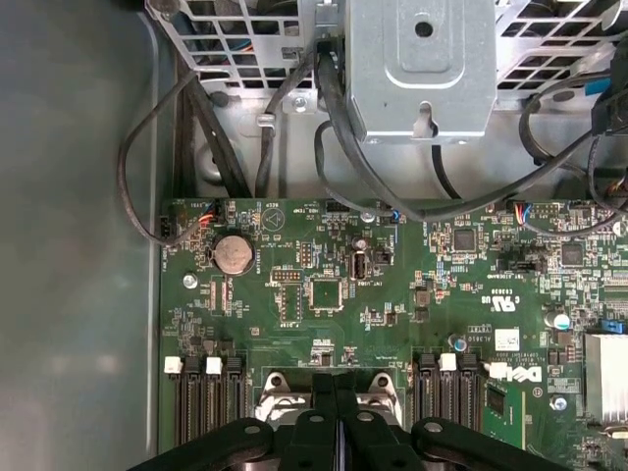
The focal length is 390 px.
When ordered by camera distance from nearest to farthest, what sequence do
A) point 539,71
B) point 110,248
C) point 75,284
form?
point 75,284 < point 110,248 < point 539,71

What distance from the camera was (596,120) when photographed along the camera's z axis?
163 mm

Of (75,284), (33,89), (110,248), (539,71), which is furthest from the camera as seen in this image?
(539,71)

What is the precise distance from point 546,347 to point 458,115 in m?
0.147

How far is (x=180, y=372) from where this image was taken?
0.195m

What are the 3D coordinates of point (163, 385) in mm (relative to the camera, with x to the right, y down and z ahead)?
(-78, 76, 203)

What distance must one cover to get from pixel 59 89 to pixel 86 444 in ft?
0.423

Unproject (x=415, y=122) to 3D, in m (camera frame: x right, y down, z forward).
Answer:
(0.034, -0.039, 0.128)

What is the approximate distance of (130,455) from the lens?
0.590 ft

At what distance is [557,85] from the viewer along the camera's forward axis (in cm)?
19.9

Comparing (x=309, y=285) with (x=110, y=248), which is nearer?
(x=110, y=248)

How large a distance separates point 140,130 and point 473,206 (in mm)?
166

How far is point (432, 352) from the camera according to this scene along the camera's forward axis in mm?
203

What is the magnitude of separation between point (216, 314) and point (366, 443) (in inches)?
5.02

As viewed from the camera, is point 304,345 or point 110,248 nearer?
point 110,248

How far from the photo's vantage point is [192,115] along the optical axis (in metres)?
0.225

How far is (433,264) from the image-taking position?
8.15 inches

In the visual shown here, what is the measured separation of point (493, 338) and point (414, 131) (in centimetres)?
13.1

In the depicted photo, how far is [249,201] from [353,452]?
0.140 meters

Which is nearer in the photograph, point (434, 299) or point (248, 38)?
point (248, 38)

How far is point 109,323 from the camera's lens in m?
0.162

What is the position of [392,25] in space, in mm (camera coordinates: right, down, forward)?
(27, -71, 128)

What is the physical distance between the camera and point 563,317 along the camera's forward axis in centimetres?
19.7
